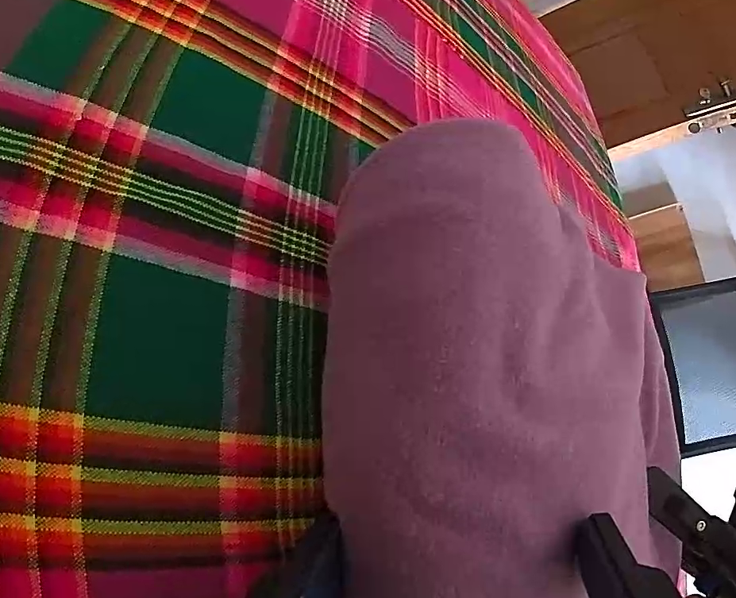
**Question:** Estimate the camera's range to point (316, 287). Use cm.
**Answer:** 14.5 cm

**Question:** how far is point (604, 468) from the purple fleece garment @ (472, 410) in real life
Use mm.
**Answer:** 51 mm

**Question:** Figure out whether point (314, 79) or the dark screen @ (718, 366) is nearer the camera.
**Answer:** point (314, 79)

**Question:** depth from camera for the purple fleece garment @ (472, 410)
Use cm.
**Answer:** 10.4 cm

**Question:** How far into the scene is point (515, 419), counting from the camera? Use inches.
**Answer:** 4.2 in

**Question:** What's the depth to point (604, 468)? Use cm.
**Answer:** 11.9 cm

